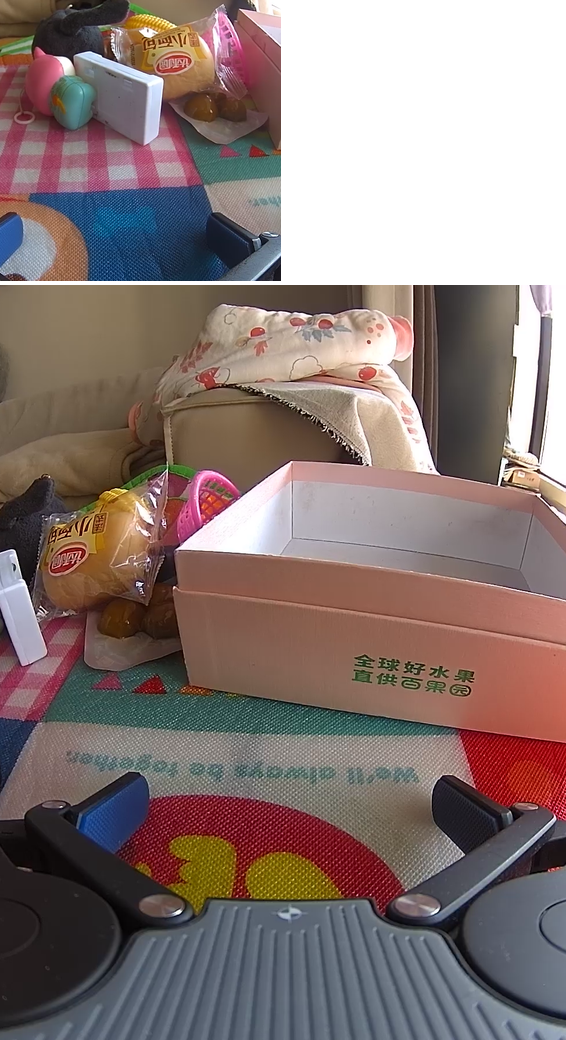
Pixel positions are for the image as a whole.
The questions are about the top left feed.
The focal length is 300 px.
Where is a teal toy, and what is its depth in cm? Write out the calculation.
Pixel: (71, 103)
Edges: (67, 128), (76, 75)
Size in the image = √((76 − 67)² + (128 − 75)²) = 54 px
Actual size ≈ 3.9 cm
Depth = focal length × actual size ÷ size in the image = 300 × 3.9 ÷ 54 = 21.7 cm
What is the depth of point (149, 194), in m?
0.18
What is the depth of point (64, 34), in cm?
24.4
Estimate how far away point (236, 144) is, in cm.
21.5
